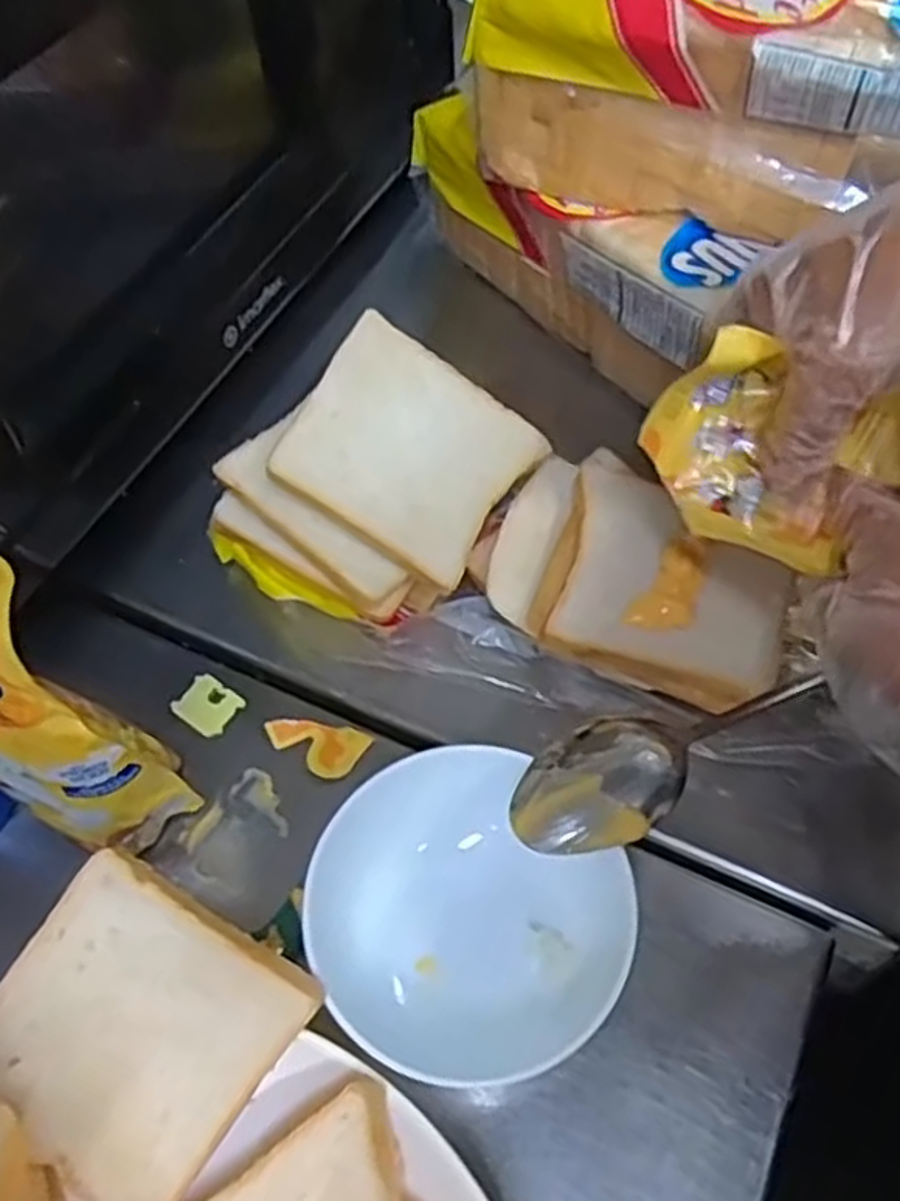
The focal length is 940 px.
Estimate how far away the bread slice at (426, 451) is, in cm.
39.5
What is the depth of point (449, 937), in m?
0.30
